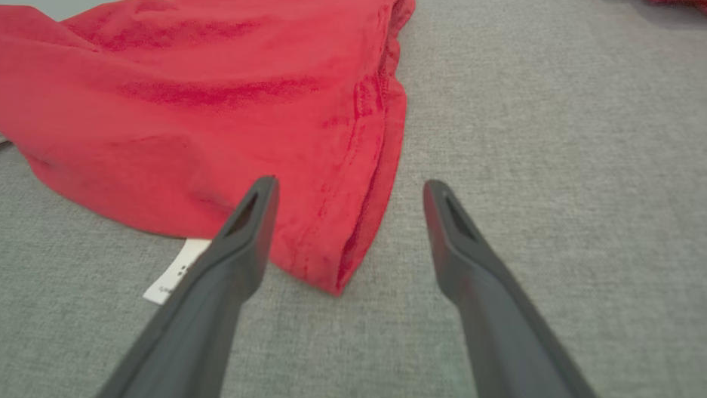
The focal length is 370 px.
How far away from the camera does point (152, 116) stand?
0.652 ft

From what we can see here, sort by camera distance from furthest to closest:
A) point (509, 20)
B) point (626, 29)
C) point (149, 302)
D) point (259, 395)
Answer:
point (509, 20), point (626, 29), point (149, 302), point (259, 395)

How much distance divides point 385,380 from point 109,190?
146 millimetres

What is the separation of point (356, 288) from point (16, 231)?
0.176m

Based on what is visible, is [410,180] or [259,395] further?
[410,180]

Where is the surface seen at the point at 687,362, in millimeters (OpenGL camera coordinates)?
(96, -47, -105)

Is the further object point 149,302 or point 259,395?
point 149,302

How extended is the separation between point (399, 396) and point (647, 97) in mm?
173

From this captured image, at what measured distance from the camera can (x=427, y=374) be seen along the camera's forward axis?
115 millimetres

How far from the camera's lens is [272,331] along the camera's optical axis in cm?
13.1

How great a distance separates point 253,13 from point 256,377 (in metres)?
0.248

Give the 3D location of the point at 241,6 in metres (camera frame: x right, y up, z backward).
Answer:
(-0.091, 0.156, -0.284)

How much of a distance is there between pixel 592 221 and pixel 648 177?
3.3cm

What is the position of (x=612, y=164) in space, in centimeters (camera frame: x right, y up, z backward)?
(10.5, 1.4, -14.8)

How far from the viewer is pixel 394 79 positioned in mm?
194

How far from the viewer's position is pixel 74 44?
0.258 meters

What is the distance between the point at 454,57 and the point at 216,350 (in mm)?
200

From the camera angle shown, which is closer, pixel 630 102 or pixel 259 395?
pixel 259 395

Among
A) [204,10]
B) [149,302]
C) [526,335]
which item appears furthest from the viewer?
[204,10]

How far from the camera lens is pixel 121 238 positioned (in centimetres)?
16.5

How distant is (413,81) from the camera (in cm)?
20.0

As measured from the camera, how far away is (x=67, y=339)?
142 mm

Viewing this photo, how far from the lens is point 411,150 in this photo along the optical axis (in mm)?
168
